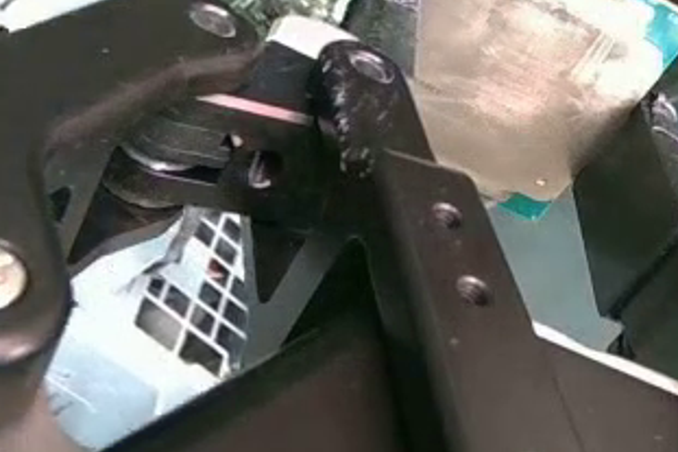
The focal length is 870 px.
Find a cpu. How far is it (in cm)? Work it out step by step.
Pixel: (517, 57)
Edge pixels: (417, 5), (615, 120)
Span in pixels = √((615 − 417)² + (120 − 5)²) = 229 px
Actual span ≈ 4.0 cm
Depth = focal length × actual span / span in pixels = 870 × 4.0 / 229 = 15.2 cm
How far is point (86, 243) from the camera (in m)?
0.094
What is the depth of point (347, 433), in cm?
6.7
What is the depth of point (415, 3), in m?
0.139
